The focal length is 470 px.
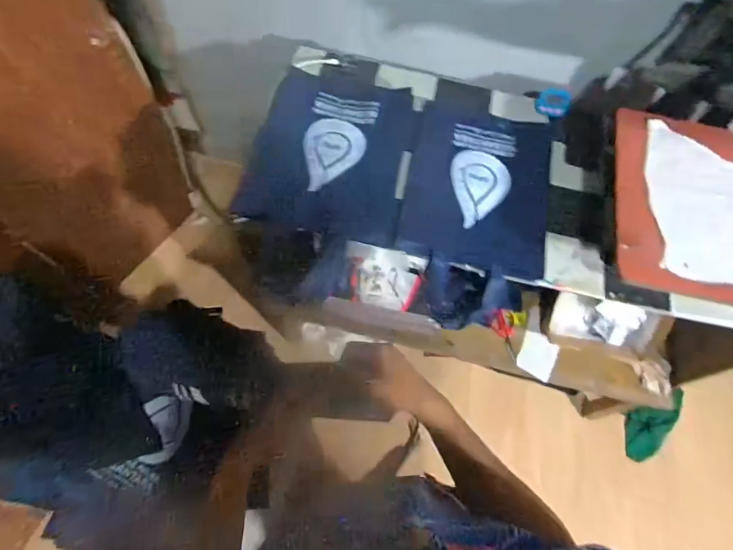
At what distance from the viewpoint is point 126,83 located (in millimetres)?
1273

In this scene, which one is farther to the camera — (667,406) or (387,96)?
(667,406)

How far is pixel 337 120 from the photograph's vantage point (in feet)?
3.402

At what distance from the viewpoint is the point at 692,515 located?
1638 mm

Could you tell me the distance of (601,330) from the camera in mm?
1345

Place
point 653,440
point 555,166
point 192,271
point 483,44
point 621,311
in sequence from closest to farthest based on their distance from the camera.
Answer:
point 555,166
point 483,44
point 621,311
point 653,440
point 192,271

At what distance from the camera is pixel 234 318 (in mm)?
1965

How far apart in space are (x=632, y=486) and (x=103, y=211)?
196.0cm

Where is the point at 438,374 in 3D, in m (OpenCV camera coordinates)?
(0.264, 0.361, 1.683)

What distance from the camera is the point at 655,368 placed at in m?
1.310

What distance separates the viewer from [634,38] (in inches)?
40.19

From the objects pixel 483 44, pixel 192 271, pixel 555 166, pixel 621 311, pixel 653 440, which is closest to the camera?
pixel 555 166

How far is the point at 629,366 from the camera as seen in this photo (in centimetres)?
135.5

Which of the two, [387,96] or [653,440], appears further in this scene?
[653,440]

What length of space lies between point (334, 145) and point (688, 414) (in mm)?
1736

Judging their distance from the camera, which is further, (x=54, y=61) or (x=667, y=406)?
(x=667, y=406)

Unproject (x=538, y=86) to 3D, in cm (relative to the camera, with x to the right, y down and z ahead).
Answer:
(44.4, -48.6, 119.0)

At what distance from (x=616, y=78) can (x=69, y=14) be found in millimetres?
1266

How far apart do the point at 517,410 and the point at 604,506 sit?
1.536 feet

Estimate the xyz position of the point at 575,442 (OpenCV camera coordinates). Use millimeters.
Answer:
(756, 605, 1658)

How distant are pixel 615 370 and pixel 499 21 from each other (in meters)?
1.036

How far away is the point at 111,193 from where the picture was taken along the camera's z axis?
139.6 centimetres

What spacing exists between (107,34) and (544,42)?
1067mm
